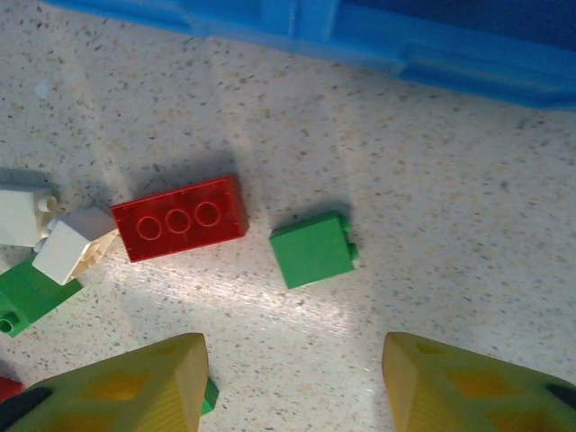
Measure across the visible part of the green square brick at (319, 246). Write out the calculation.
Physical span ~ 3.9 cm
Endpoints: (276, 260), (348, 238)
Apparent span = sqrt((348 - 276)**2 + (260 - 238)**2) = 75 px
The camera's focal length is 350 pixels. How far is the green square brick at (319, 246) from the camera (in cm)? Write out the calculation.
Depth = focal length * physical span / apparent span = 350 * 3.9 / 75 = 18.2 cm
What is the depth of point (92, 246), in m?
0.18
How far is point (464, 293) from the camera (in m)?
0.20
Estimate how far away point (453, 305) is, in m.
0.21
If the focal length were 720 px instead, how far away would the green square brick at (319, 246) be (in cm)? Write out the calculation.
Depth = focal length * physical span / apparent span = 720 * 3.9 / 75 = 37.4 cm
